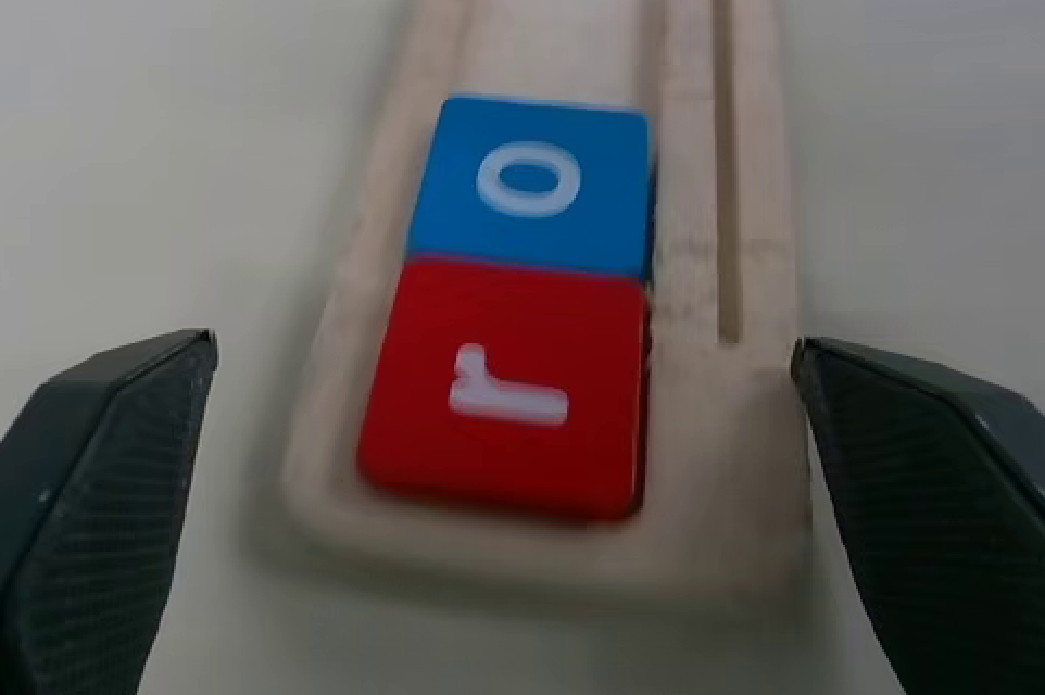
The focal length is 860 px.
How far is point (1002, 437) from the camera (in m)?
0.068
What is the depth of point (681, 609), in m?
0.100
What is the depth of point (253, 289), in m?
0.125
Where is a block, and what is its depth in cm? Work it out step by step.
Location: (507, 374)
Edge pixels: (377, 371), (642, 404)
Size in pixels = √((642 - 377)² + (404 - 371)²) = 267 px
Physical size ≈ 3.0 cm
Distance = focal length · physical size / size in pixels = 860 · 3.0 / 267 = 9.7 cm
